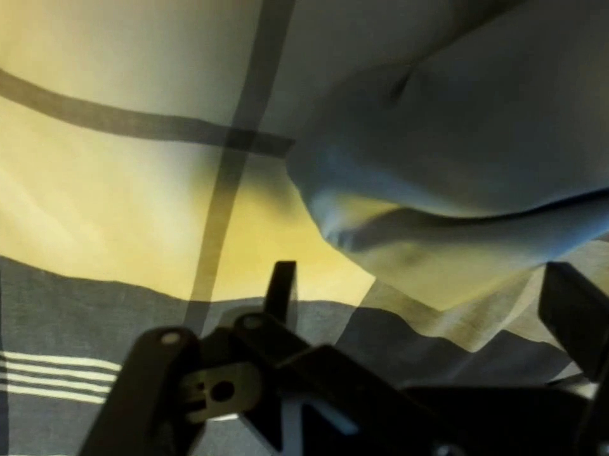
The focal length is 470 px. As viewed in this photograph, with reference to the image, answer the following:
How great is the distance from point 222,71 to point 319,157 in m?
0.040

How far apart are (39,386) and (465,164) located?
0.232 metres

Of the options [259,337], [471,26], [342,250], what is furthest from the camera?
[342,250]

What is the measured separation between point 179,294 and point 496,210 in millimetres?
135

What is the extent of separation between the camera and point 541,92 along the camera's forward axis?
12.8cm

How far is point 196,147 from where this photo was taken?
0.523ft

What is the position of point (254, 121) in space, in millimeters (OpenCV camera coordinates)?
(-16, -35, 155)

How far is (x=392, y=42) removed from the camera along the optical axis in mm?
142

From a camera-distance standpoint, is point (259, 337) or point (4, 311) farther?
point (4, 311)

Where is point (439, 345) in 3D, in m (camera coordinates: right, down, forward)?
(0.072, 0.062, 0.243)

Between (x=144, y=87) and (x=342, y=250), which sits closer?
(x=144, y=87)

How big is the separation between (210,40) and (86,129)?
0.050 metres

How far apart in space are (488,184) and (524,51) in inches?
1.53

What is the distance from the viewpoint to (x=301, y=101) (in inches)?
5.97

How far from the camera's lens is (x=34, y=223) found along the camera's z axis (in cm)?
17.6

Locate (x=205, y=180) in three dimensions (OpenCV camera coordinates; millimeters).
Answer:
(-35, -17, 168)

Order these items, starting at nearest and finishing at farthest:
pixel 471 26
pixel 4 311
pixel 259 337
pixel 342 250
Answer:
pixel 259 337 < pixel 471 26 < pixel 342 250 < pixel 4 311

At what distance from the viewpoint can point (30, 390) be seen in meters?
0.245

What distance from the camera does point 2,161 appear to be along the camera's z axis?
15.8 cm

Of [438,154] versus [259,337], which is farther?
[438,154]

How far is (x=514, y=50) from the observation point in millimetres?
129

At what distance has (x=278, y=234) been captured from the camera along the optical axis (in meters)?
0.190

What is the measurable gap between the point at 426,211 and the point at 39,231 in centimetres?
14.1
